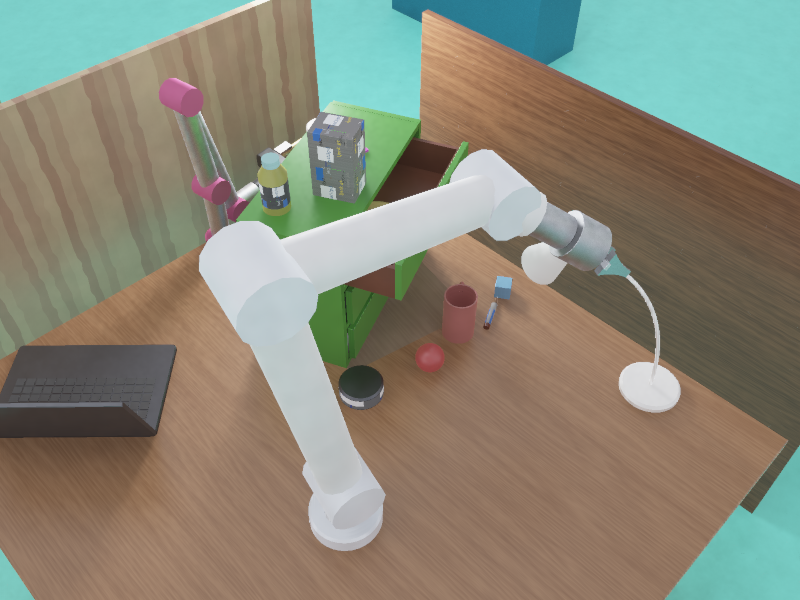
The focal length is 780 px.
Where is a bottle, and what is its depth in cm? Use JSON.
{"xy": [274, 186], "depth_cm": 130.3}
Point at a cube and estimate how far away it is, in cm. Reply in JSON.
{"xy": [503, 287], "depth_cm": 162.9}
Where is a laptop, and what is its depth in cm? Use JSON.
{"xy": [86, 382], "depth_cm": 147.8}
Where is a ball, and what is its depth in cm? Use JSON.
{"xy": [429, 357], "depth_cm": 147.7}
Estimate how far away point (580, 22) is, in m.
3.75
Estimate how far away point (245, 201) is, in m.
1.74
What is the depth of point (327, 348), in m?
1.50
